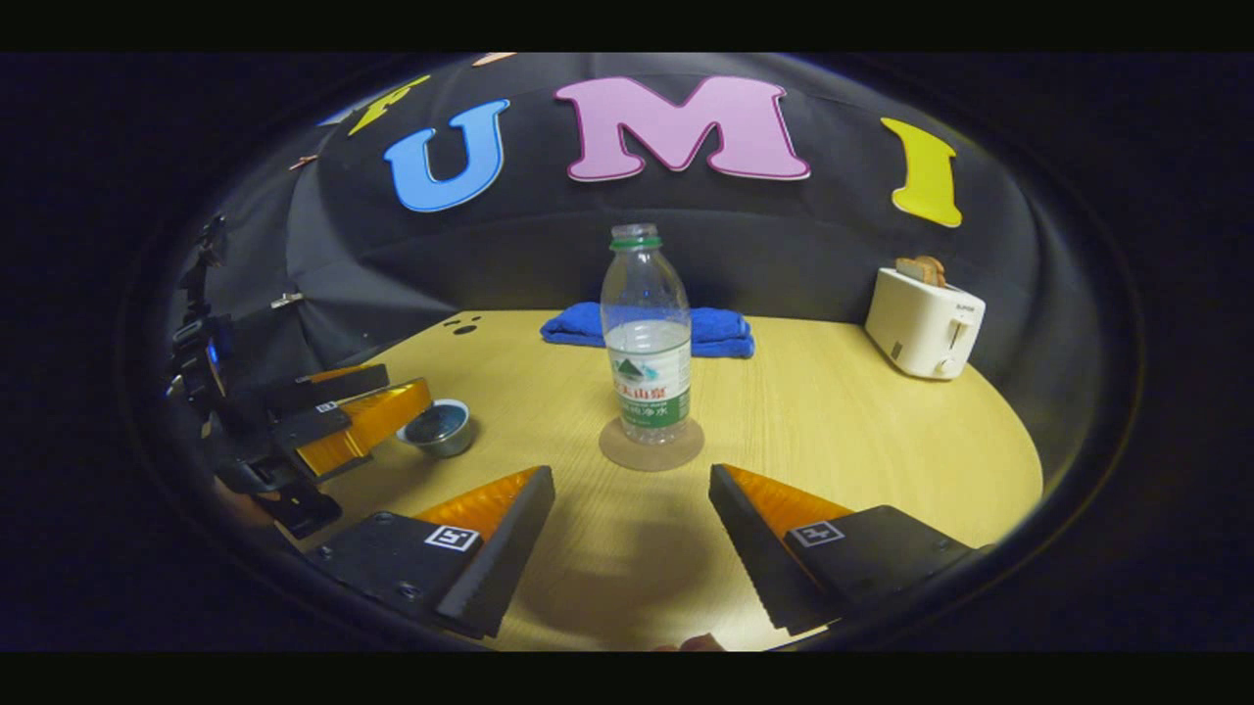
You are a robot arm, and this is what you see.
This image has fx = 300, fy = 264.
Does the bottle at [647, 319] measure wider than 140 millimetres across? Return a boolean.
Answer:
False
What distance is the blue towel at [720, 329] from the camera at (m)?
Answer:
0.434 metres
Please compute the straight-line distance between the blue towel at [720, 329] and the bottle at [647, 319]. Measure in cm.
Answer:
27.7 centimetres
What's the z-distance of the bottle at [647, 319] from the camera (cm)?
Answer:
19.3 centimetres
